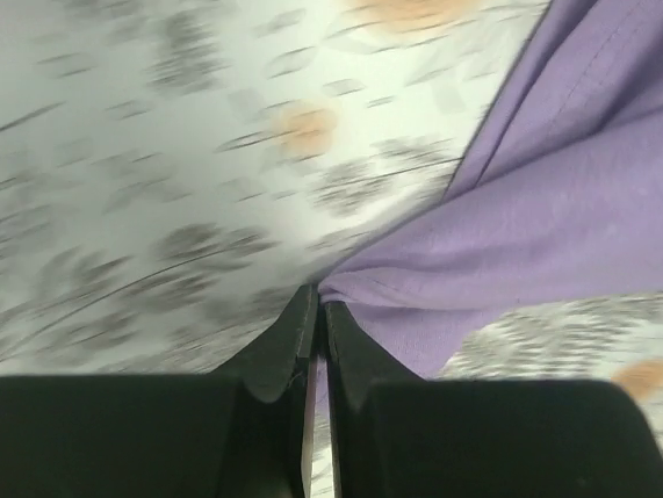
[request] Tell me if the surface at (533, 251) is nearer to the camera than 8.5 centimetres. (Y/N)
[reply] N
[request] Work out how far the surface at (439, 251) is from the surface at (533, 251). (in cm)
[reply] 3.1 centimetres
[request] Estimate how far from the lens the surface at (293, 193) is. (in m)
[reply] 0.129 metres
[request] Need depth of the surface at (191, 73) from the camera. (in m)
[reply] 0.105 metres
